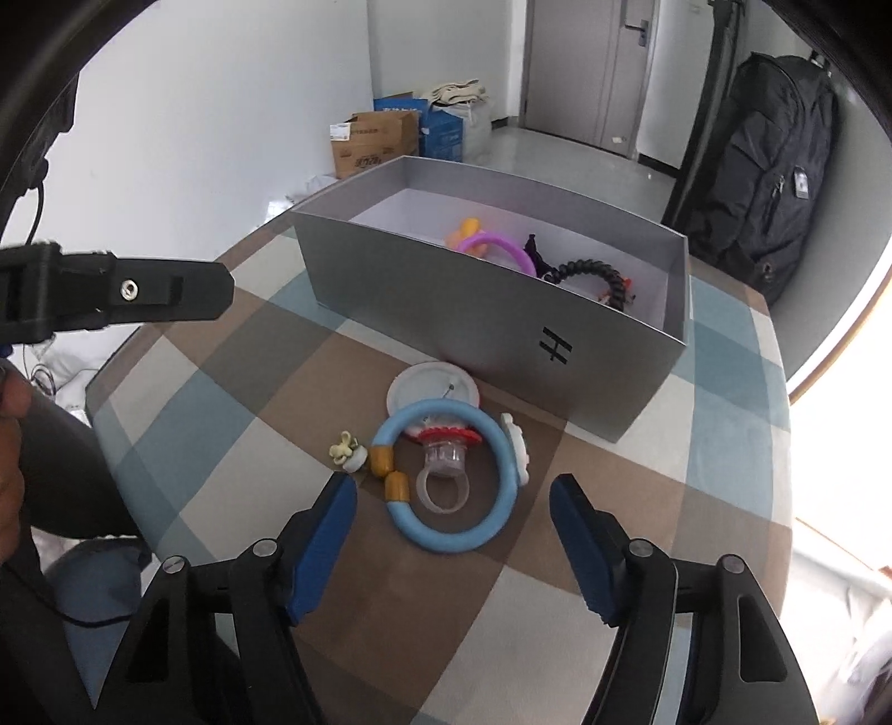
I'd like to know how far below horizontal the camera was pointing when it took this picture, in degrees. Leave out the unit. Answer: 50
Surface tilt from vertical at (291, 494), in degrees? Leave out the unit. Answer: 90
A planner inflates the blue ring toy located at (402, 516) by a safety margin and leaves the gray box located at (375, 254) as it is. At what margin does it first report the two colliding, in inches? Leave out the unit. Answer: 0.8
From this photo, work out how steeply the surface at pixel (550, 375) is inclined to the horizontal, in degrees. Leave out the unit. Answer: 89
